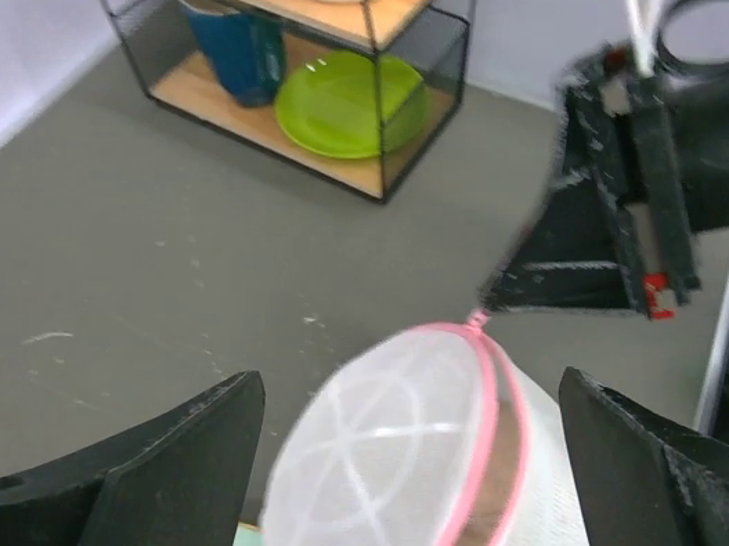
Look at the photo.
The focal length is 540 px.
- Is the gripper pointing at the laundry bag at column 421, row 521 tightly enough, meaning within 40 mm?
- no
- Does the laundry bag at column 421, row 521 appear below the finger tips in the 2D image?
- yes
